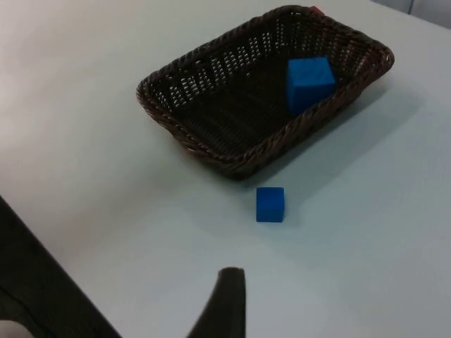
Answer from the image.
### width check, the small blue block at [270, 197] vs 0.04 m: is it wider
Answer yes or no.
No

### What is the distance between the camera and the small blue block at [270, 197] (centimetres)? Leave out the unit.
45.0

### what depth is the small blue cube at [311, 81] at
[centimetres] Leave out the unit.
51.5

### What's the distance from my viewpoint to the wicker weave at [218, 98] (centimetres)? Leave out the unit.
58.8

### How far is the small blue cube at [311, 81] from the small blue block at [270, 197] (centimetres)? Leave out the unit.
16.1

